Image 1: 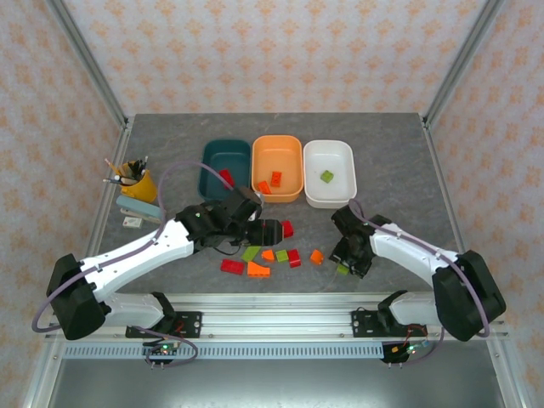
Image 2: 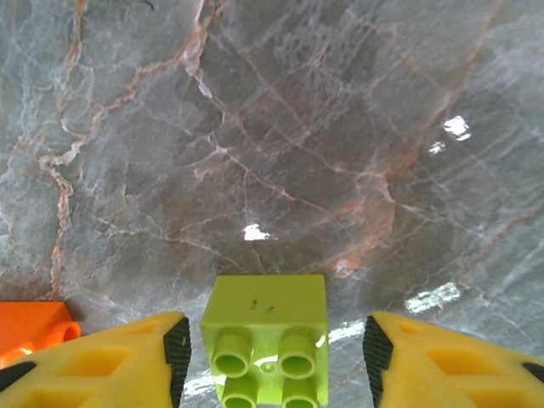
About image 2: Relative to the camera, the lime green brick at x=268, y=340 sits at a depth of 3.2 inches.
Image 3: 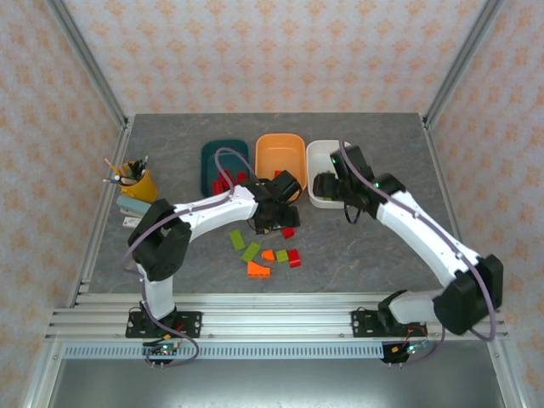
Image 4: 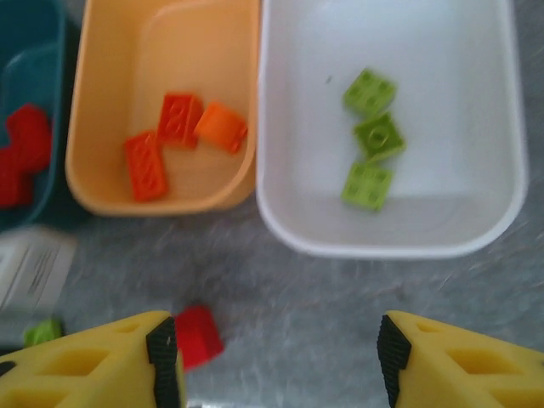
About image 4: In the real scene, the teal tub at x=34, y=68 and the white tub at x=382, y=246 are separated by 17.1 inches, point to point.
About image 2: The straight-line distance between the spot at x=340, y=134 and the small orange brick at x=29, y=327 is 4.2 inches.
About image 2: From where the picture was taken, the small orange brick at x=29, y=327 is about 3.9 inches away.
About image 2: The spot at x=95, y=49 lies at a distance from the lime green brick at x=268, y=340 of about 3.1 inches.
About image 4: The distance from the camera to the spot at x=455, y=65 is 10.4 inches.
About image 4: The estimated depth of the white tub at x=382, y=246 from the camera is 7.9 inches.
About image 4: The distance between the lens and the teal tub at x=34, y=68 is 15.2 inches.
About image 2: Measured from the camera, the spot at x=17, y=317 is 4.1 inches away.
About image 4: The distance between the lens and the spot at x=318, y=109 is 11.6 inches.
